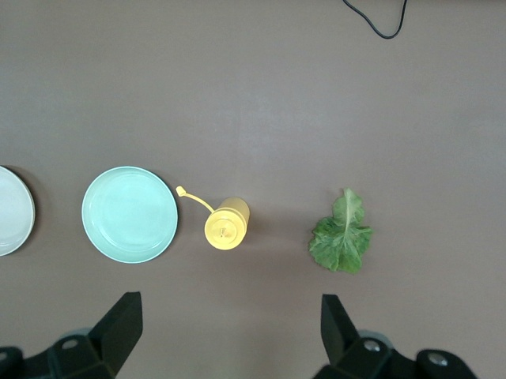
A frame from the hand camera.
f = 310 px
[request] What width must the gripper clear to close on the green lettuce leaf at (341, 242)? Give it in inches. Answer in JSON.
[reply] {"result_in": 4}
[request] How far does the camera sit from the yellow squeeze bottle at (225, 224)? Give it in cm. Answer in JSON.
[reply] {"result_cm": 45}
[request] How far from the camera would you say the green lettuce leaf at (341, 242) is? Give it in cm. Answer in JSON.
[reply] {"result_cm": 60}
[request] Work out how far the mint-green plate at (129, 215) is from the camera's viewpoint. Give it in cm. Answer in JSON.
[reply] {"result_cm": 63}
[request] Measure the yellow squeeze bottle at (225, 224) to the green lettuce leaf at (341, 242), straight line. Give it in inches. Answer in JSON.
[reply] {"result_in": 11}
